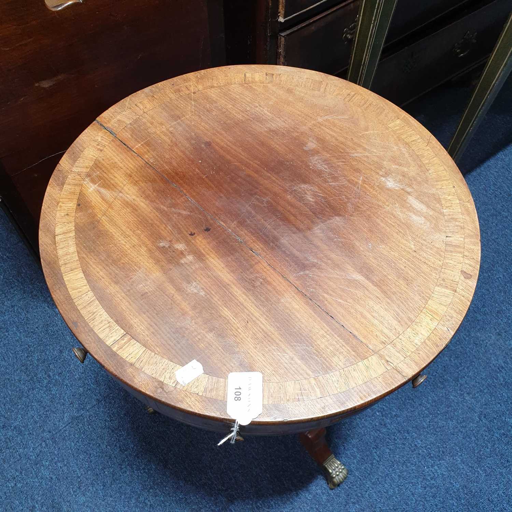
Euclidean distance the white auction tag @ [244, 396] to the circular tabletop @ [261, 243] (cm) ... 21.1
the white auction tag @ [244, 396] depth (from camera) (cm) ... 84.6
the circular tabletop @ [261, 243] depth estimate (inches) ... 37.9
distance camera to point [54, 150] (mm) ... 1232
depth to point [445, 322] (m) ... 0.901
